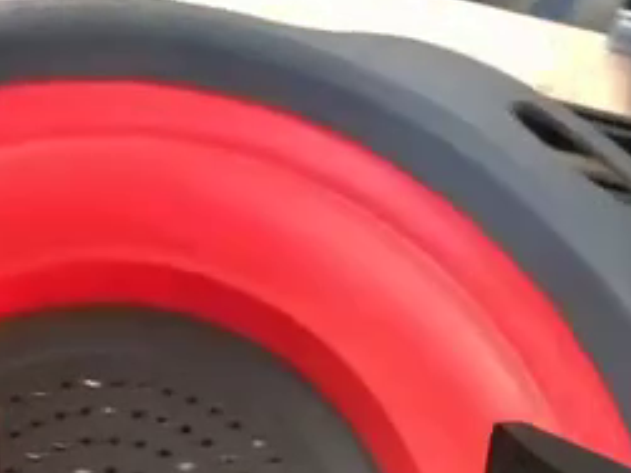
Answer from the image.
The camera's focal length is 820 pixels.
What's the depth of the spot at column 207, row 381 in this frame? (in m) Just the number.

0.188

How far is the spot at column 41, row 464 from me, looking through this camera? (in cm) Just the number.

17.0

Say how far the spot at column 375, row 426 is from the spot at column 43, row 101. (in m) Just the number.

0.099

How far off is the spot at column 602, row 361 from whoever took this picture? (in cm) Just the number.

15.2

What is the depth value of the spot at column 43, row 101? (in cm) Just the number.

16.5

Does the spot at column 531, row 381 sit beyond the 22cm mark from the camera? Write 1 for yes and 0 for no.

0

